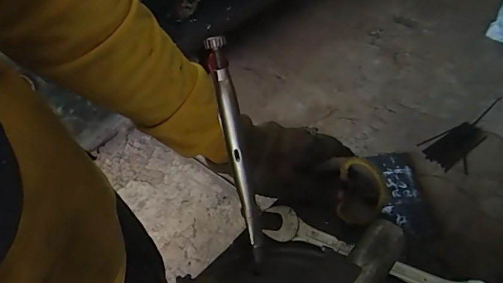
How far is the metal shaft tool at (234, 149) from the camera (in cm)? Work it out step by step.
Edge pixels: (213, 37), (260, 262)
Physical span parallel to the image plane ≈ 17.4 cm
Span in pixels = √((260 - 213)² + (262 - 37)²) = 230 px
Focal length ≈ 390 px
Depth = focal length × physical span / span in pixels = 390 × 17.4 / 230 = 29.5 cm
